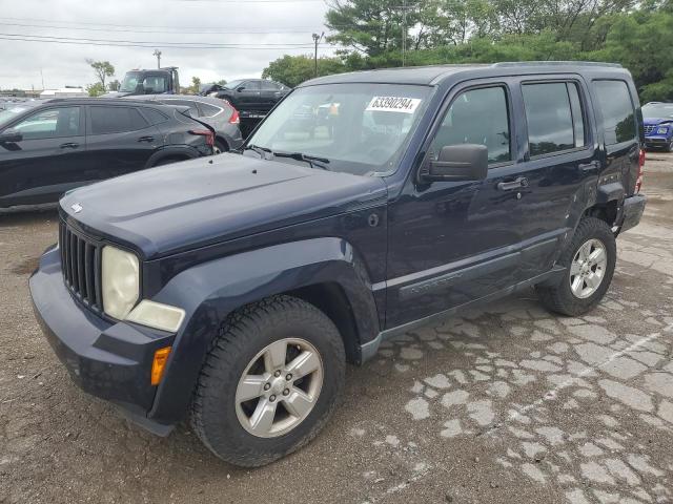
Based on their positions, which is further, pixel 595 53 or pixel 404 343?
pixel 595 53

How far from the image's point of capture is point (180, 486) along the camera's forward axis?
246 centimetres

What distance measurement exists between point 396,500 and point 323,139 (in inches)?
80.4

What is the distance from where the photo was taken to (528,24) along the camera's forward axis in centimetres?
3984

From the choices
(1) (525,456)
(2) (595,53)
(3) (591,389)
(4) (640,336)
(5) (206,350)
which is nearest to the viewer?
(5) (206,350)

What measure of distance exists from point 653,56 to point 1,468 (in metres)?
31.6

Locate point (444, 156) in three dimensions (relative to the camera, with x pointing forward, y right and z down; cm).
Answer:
(281, 55, -49)

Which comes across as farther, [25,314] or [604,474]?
[25,314]

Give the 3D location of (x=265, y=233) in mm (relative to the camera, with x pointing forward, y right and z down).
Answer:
(2381, -309, -80)

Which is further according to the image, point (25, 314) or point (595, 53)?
point (595, 53)

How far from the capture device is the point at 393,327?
2.98 meters

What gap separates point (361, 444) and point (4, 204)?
6.13 metres

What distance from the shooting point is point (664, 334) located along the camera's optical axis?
13.1 feet

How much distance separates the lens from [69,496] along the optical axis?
2.37 m

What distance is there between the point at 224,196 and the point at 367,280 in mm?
814

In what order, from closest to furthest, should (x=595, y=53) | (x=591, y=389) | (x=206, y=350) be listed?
(x=206, y=350) < (x=591, y=389) < (x=595, y=53)

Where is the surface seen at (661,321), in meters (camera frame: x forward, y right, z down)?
(4.23, 2.52, 0.54)

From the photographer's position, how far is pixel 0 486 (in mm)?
2410

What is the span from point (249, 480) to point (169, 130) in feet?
21.0

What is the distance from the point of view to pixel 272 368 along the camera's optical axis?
246cm

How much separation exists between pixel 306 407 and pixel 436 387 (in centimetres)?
98

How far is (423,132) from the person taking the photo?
2.94 m

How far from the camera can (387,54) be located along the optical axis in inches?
1356
